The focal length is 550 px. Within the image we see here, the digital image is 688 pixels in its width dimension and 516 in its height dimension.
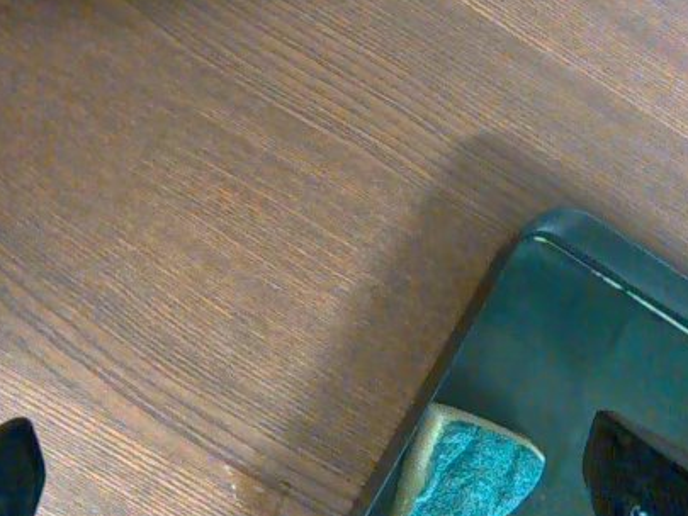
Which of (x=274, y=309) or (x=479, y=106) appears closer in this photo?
(x=274, y=309)

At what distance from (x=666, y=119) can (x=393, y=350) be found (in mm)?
199

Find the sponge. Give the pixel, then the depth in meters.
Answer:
(469,487), 0.234 meters

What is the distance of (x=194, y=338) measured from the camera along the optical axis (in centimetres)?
25.6

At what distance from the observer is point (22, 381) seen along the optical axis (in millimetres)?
242

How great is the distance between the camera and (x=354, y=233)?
0.274 m

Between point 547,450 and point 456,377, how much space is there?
0.185ft

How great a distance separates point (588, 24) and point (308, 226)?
0.195m

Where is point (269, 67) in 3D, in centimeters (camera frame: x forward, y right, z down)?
(27.9, -3.9, -9.8)

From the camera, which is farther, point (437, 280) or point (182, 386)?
point (437, 280)

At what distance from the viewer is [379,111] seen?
28.4 centimetres

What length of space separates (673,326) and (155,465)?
0.261 m

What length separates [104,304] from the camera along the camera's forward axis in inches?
9.91

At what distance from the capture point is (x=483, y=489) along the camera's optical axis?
234 millimetres

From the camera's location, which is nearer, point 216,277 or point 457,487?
point 457,487

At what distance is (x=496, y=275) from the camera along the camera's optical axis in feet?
0.890

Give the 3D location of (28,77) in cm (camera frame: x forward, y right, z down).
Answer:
(26.1, -15.5, -8.9)

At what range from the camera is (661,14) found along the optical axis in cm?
31.6
